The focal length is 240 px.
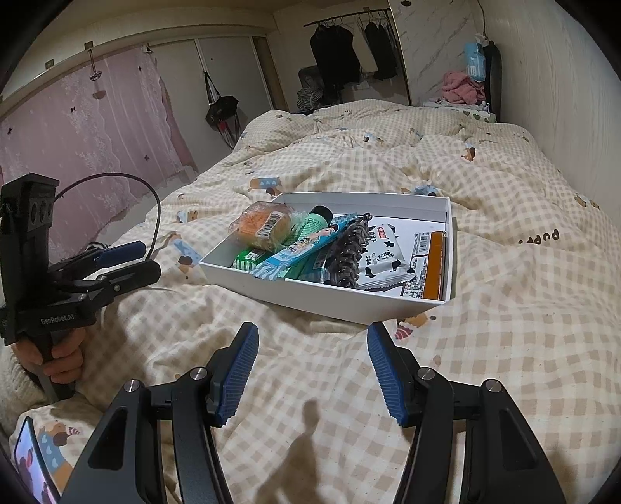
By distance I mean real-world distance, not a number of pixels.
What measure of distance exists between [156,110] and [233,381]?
6.406 ft

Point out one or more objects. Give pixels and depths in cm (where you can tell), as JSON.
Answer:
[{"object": "box", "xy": [310, 294], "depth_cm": 19.6}, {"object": "phone", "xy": [29, 461]}]

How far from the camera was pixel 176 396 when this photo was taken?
0.06 metres

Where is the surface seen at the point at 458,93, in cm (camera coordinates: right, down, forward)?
(84.3, -99.6, 92.9)

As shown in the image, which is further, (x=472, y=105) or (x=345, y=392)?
(x=472, y=105)

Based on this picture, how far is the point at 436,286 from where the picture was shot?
0.19 metres

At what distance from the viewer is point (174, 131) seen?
138.1cm

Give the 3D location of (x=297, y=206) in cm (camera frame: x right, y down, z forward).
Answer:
(-2.6, -9.6, 38.7)

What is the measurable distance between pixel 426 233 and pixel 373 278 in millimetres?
93

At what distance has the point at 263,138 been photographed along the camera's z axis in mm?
836

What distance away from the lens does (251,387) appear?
17.4 centimetres

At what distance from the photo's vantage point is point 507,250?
0.475 feet

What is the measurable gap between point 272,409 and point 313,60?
2.95 m

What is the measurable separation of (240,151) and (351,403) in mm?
891

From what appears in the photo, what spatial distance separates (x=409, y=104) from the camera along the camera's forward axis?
5.863 ft

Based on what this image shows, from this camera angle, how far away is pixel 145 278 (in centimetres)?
14.9

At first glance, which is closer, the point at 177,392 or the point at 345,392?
the point at 177,392

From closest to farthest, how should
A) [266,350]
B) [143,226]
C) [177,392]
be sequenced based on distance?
1. [177,392]
2. [266,350]
3. [143,226]
